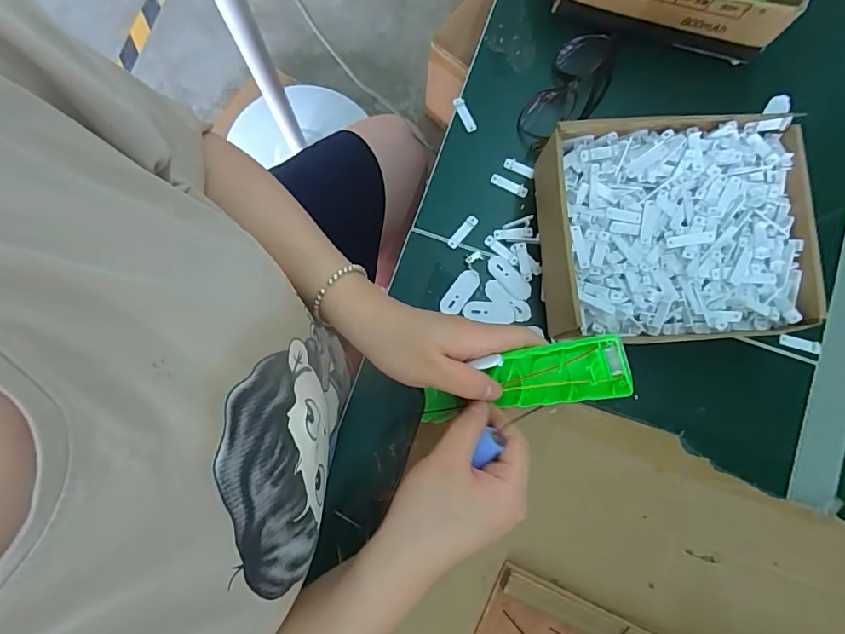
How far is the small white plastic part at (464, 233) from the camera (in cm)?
45.8
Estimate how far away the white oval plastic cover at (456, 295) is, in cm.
45.1
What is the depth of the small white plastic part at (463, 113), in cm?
47.8
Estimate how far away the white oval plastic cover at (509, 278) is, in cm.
45.3
